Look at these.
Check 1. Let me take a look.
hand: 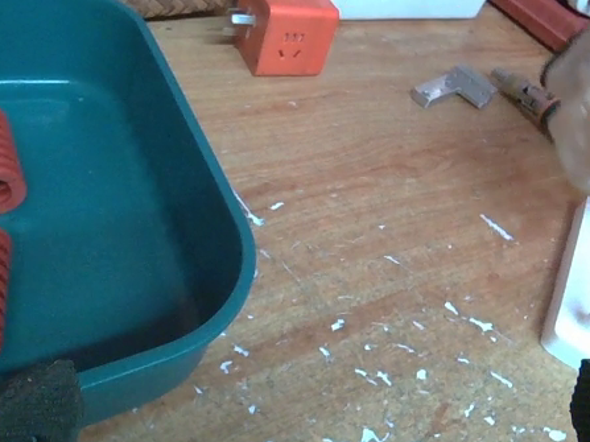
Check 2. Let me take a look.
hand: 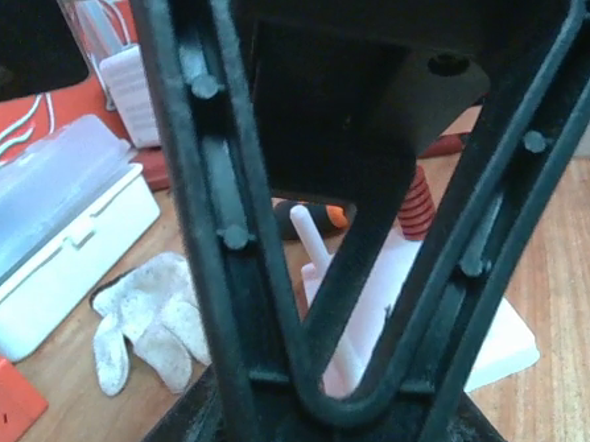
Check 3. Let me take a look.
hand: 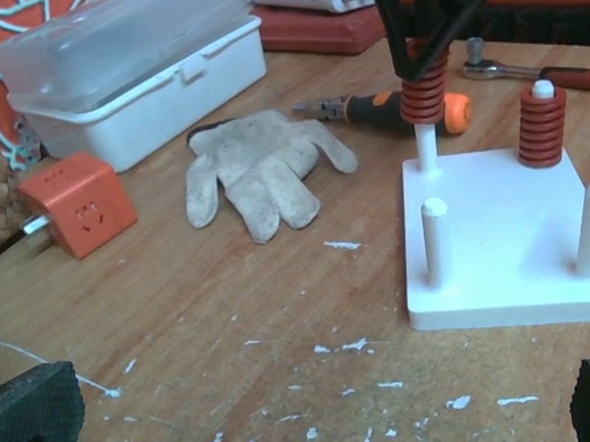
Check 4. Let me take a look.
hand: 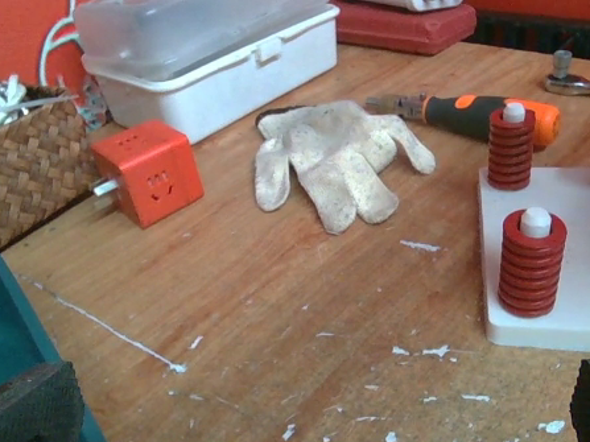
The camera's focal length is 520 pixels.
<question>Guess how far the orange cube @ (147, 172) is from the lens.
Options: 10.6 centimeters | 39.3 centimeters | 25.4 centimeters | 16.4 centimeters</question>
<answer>39.3 centimeters</answer>
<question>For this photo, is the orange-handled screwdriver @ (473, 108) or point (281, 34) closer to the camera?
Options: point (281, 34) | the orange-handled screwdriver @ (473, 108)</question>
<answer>the orange-handled screwdriver @ (473, 108)</answer>
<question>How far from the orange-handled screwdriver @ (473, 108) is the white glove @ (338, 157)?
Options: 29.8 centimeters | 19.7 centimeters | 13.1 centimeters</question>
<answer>13.1 centimeters</answer>
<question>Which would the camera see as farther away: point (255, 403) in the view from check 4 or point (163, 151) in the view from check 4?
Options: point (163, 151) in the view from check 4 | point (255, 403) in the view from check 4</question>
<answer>point (163, 151) in the view from check 4</answer>
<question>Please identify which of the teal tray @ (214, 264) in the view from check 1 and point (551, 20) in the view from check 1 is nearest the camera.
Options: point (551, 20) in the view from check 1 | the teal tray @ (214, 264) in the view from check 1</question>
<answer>the teal tray @ (214, 264) in the view from check 1</answer>
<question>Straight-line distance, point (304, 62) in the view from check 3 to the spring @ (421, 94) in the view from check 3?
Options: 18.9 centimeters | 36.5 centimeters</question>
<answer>36.5 centimeters</answer>
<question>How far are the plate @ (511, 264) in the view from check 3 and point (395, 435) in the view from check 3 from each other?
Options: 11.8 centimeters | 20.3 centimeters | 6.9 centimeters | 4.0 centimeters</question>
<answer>11.8 centimeters</answer>
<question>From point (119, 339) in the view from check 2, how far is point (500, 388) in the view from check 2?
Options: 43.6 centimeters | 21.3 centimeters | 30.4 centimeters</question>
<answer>30.4 centimeters</answer>
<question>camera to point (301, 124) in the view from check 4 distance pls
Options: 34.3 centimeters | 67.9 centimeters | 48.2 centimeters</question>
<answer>48.2 centimeters</answer>
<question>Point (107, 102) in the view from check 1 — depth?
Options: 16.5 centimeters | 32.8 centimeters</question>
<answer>32.8 centimeters</answer>
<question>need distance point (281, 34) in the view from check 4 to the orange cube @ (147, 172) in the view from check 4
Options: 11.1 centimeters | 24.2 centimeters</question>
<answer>24.2 centimeters</answer>
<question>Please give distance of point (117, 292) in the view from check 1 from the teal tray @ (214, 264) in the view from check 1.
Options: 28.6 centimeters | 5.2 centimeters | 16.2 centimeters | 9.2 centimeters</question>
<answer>5.2 centimeters</answer>
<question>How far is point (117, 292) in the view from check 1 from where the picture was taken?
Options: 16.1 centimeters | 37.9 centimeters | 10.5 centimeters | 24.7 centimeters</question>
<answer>24.7 centimeters</answer>
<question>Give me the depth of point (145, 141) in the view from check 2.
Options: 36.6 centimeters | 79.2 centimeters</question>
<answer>79.2 centimeters</answer>
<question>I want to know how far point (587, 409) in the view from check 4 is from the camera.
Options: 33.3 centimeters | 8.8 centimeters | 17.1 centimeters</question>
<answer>8.8 centimeters</answer>
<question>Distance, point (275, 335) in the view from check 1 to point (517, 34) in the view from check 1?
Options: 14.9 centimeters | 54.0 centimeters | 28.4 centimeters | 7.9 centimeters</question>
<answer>54.0 centimeters</answer>
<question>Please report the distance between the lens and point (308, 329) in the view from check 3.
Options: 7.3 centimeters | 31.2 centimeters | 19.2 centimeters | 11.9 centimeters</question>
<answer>31.2 centimeters</answer>
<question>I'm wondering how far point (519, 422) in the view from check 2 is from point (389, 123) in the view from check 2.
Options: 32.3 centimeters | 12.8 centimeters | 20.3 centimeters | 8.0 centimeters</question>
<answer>20.3 centimeters</answer>
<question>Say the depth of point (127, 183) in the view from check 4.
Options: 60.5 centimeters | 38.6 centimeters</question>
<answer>38.6 centimeters</answer>
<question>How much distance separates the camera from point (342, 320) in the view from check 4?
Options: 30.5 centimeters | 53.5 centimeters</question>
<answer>30.5 centimeters</answer>
